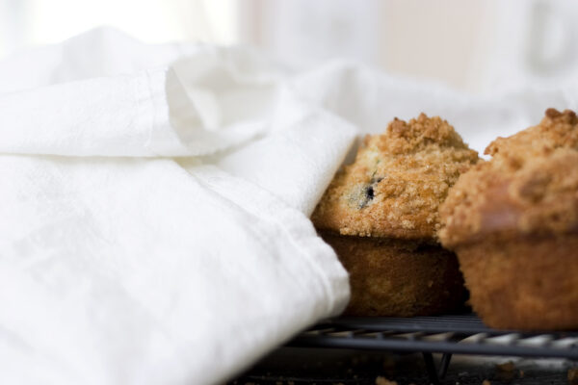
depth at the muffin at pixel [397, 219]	350 mm
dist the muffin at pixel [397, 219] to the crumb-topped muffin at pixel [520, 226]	57 mm
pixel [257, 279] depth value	314 mm
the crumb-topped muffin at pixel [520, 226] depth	305 mm
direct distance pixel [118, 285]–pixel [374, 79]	217 mm
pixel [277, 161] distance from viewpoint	382 mm
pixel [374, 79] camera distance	483 mm
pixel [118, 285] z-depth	313 mm
